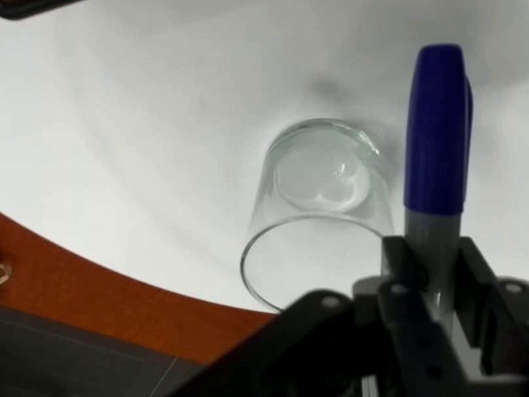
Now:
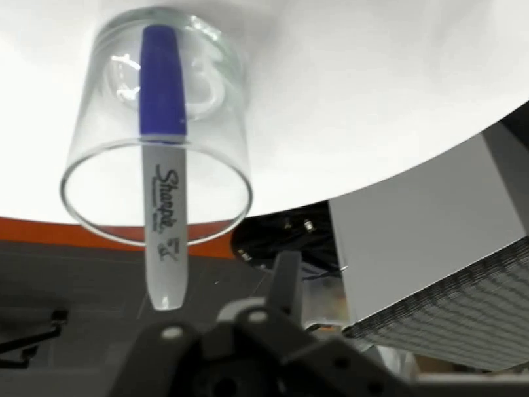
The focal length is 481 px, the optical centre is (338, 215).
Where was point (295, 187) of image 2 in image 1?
hidden
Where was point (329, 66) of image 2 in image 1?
hidden
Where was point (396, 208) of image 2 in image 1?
hidden
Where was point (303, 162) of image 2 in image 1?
hidden
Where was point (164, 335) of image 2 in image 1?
on the gripper
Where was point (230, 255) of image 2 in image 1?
hidden
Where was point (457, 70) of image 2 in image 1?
out of view
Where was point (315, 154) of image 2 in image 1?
hidden
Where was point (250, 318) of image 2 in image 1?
on the gripper
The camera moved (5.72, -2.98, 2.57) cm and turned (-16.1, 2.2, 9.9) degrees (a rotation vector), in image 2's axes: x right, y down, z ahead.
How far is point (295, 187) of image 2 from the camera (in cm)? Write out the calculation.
Match in image 1: hidden, so can't triangulate
Depth ~ 37.6 cm
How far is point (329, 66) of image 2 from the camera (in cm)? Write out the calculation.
Match in image 1: hidden, so can't triangulate
Depth ~ 27.8 cm
